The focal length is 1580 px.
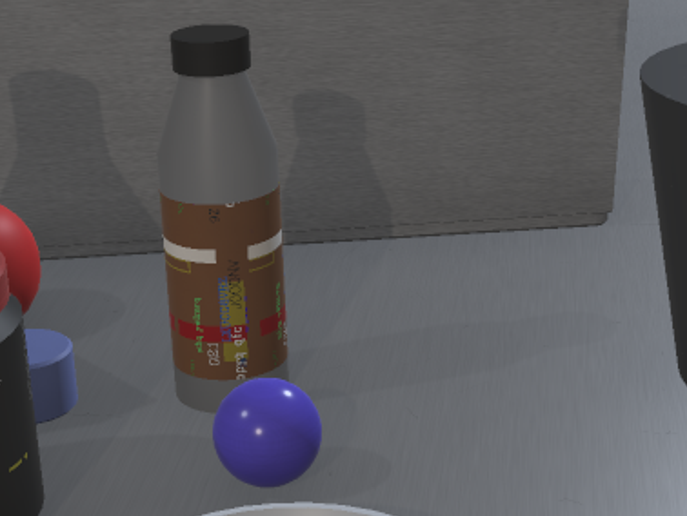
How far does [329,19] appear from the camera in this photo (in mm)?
749

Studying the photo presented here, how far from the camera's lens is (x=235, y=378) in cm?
62.7

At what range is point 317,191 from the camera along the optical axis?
792 millimetres

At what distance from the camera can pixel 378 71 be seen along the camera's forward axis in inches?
30.09

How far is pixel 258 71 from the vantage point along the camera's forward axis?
0.758 meters
